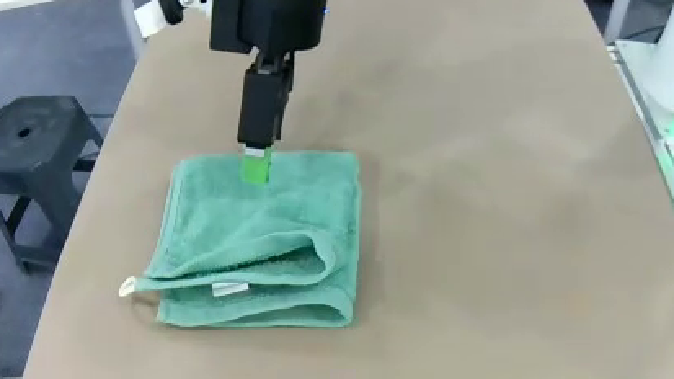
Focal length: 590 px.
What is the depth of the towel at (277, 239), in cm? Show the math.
Actual size ≈ 17.9 cm
Opposite edges: (159, 239), (358, 239)
Size in the image = 358 - 159 = 199 px
Depth = focal length × actual size / size in the image = 590 × 17.9 / 199 = 53.1 cm
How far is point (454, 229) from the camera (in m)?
0.524
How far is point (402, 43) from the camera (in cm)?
69.0
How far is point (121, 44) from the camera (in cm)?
225.1
